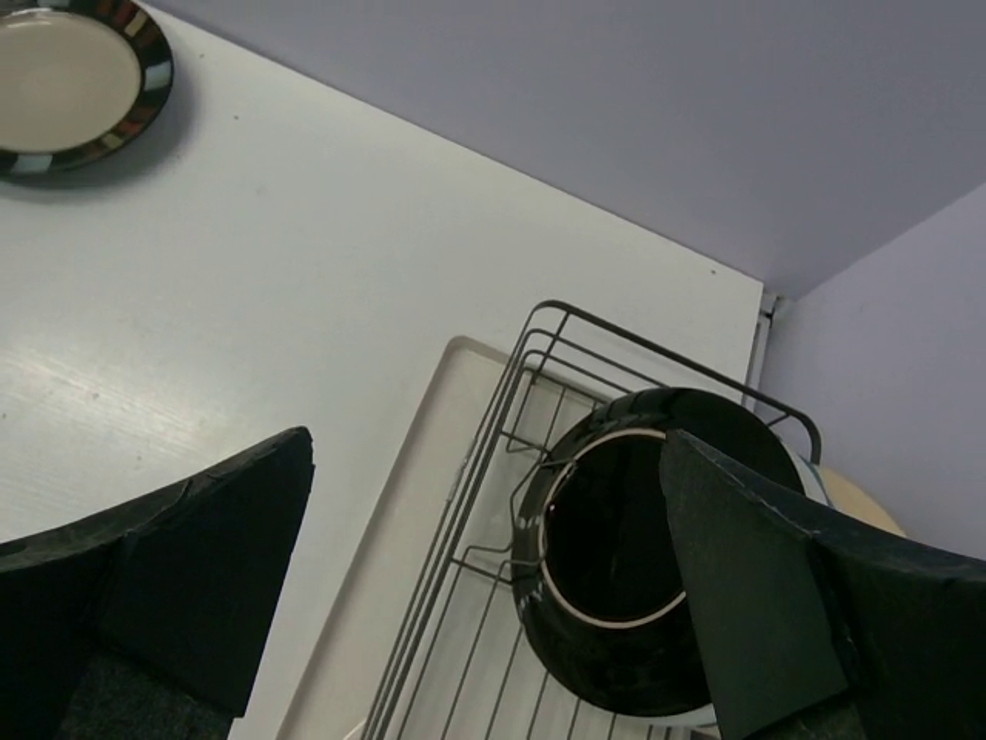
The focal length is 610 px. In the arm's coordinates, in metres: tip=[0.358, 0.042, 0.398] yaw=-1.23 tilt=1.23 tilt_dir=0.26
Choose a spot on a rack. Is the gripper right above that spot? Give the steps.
Rack: at (464, 677)
Spot straight below the gripper: (399, 539)
Offset right in the picture ≈ 0.054 m
Offset up in the picture ≈ -0.100 m
Picture right, in the arm's axes = (cos(yaw), sin(yaw)) = (cos(-1.23), sin(-1.23)) = (0.334, -0.942)
Picture up, in the arm's axes = (-sin(yaw), cos(yaw)) = (0.942, 0.334)
Move = offset right × picture right + offset up × picture up = 0.054 × (0.334, -0.942) + (-0.100) × (0.942, 0.334) = (-0.076, -0.084) m
Target = tip + move = (0.358, 0.042) + (-0.076, -0.084) = (0.282, -0.042) m
Length of the move = √((-0.076)² + (-0.084)²) = 0.113 m
Lined up (within 0.02 m)? 0.113 ≥ 0.02, so no
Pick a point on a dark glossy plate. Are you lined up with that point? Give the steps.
Dark glossy plate: at (601, 600)
Spot straight below the gripper: (399, 539)
Offset right in the picture ≈ 0.128 m
Offset up in the picture ≈ -0.043 m
Picture right, in the arm's axes = (cos(yaw), sin(yaw)) = (cos(-1.23), sin(-1.23)) = (0.334, -0.942)
Picture up, in the arm's axes = (-sin(yaw), cos(yaw)) = (0.942, 0.334)
Move = offset right × picture right + offset up × picture up = 0.128 × (0.334, -0.942) + (-0.043) × (0.942, 0.334) = (0.002, -0.135) m
Target = tip + move = (0.358, 0.042) + (0.002, -0.135) = (0.360, -0.093) m
Length of the move = √(0.002² + (-0.135)²) = 0.135 m
Lined up (within 0.02 m)? 0.135 ≥ 0.02, so no
